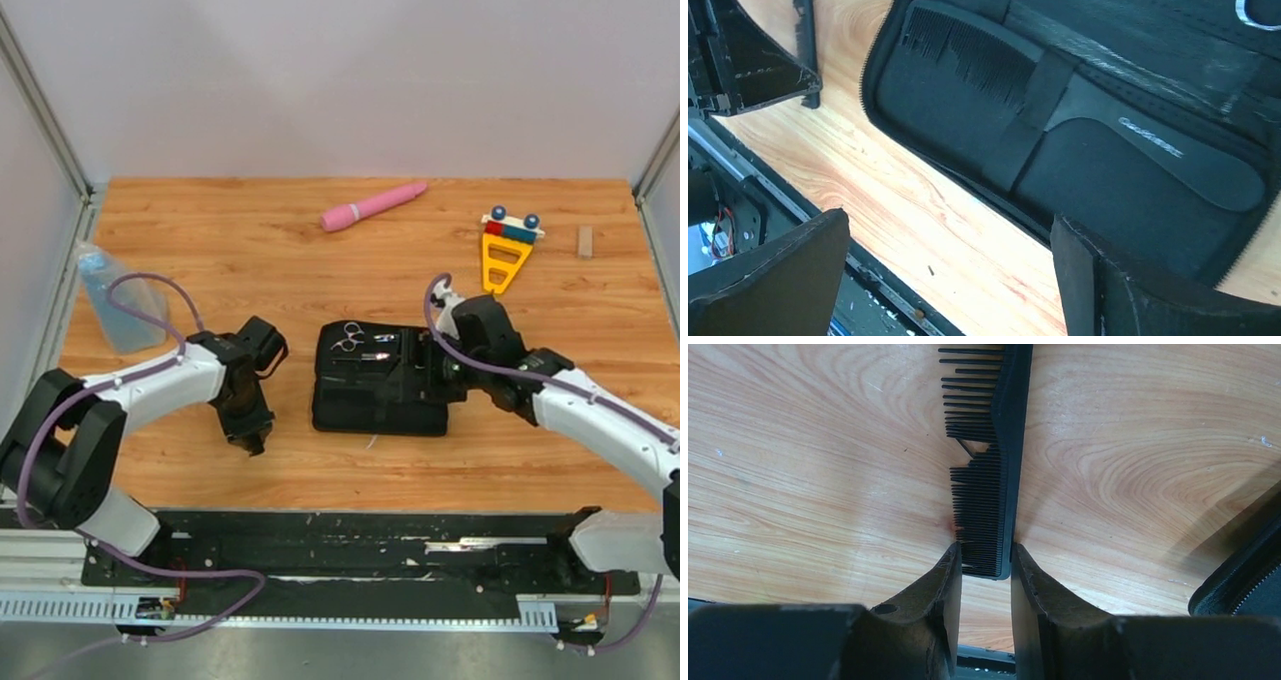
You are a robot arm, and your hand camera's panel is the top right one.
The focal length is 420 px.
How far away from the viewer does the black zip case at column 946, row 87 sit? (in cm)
about 24.1 centimeters
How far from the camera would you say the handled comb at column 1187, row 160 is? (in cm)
about 18.2 centimeters
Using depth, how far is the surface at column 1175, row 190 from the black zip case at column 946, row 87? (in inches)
about 5.2 inches
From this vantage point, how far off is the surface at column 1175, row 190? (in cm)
about 18.8 centimeters
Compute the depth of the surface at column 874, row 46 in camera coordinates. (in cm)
about 25.2 centimeters
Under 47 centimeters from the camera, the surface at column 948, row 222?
yes
